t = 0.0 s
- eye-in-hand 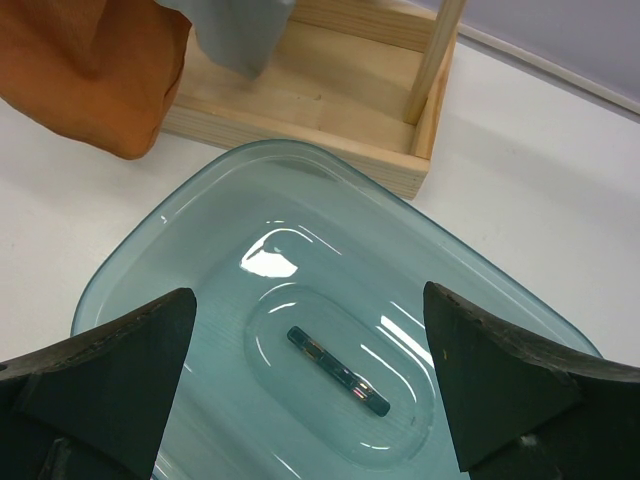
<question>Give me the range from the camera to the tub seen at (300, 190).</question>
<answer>37.4 cm</answer>
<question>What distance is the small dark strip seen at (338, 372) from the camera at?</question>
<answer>32.9 cm</answer>
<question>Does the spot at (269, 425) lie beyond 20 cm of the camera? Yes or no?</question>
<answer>yes</answer>
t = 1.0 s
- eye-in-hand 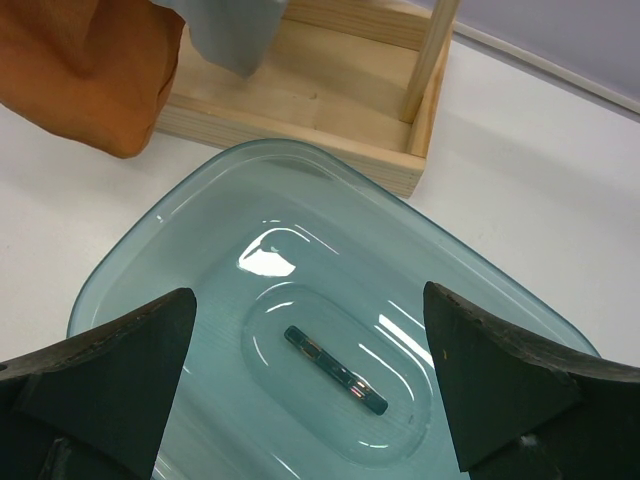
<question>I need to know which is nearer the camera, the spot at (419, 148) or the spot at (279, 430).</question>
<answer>the spot at (279, 430)</answer>
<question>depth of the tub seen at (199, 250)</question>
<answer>35.1 cm</answer>
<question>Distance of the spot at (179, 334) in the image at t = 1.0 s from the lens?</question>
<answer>13.2 cm</answer>
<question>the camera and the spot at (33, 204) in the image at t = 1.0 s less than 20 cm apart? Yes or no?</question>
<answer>no</answer>
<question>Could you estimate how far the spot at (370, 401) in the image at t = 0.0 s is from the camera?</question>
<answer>32.1 cm</answer>
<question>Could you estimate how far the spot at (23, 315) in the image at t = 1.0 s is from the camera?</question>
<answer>34.4 cm</answer>
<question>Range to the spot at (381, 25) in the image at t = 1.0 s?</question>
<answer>48.9 cm</answer>
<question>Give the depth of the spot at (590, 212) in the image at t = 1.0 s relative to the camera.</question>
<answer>42.9 cm</answer>
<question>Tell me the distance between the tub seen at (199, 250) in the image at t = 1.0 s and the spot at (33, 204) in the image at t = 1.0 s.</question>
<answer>18.8 cm</answer>
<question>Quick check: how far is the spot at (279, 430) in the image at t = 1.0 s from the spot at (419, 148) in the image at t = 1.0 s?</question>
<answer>28.4 cm</answer>
